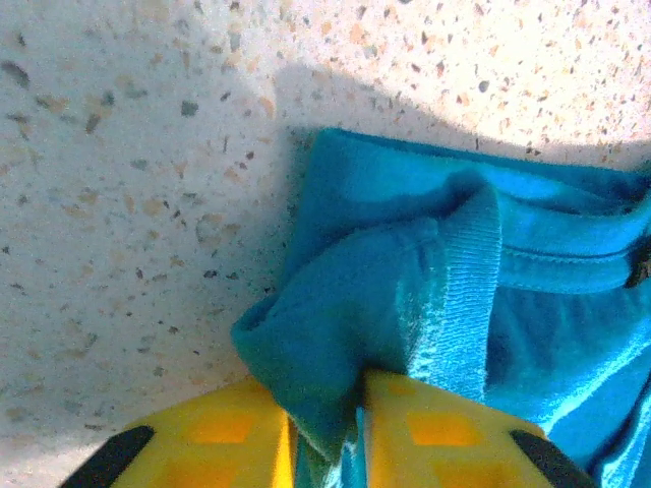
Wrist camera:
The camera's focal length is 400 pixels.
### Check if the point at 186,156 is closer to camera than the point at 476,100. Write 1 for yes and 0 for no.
1

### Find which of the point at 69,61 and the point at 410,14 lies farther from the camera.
The point at 410,14

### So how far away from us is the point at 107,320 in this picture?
Approximately 0.077 m

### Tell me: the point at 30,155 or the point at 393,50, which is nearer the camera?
The point at 30,155

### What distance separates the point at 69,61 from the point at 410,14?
Approximately 0.068 m

